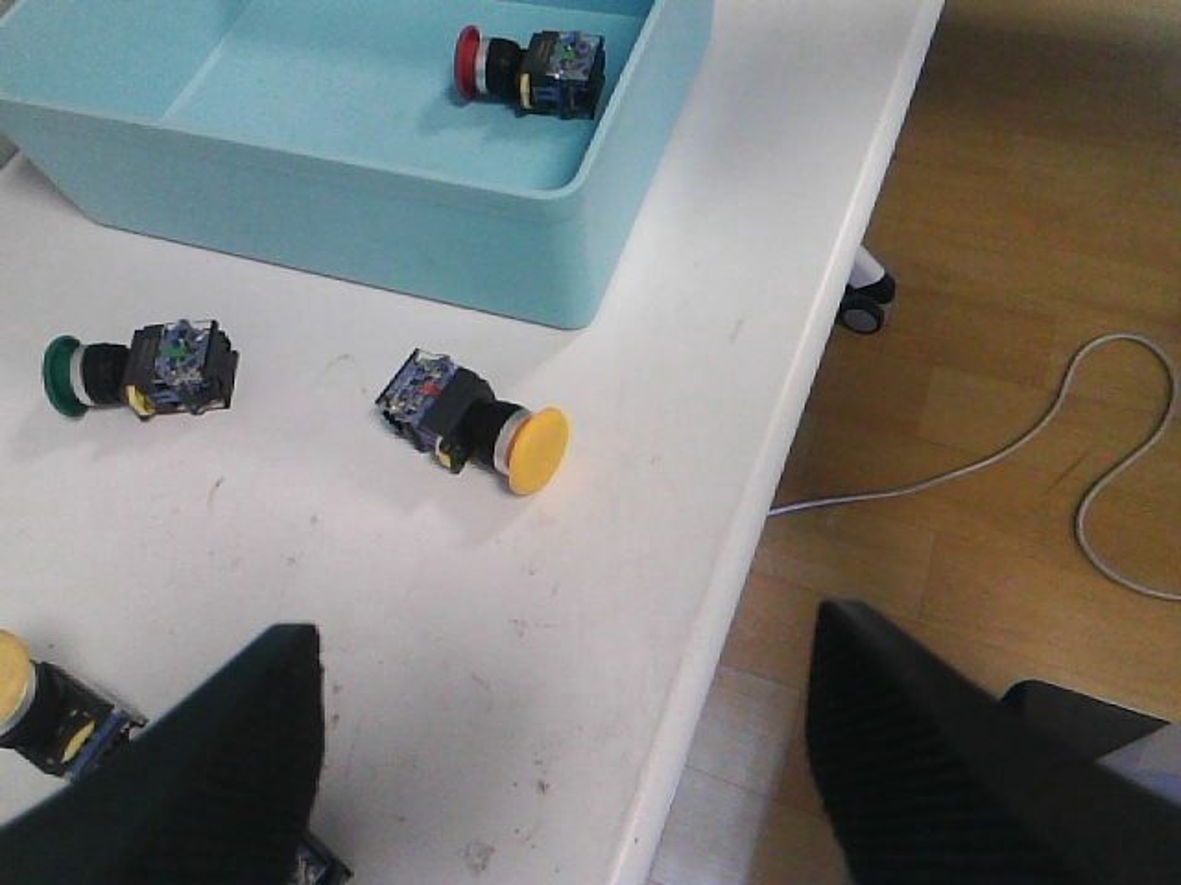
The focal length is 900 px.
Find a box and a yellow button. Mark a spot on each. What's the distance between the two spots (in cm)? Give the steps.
Box: at (403, 170), depth ≈ 35.5 cm
Yellow button: at (539, 443), depth ≈ 36.6 cm
Gap in the image plane ≈ 12.0 cm
Depth gap = 36.6 - 35.5 = 1.1 cm
Distance = √(gap in the image plane² + depth gap²) = √(12.0² + 1.1²) = 12.1 cm
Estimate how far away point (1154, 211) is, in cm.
145.0
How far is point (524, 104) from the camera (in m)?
0.488
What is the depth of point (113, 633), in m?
0.378
